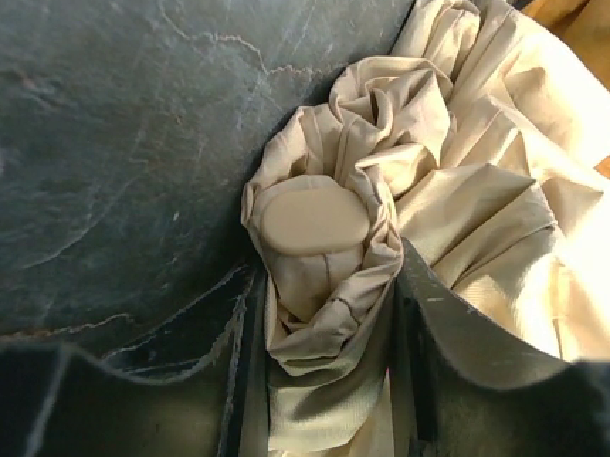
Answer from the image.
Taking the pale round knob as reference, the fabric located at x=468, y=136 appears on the right side in the photo.
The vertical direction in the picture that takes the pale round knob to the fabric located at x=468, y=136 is up.
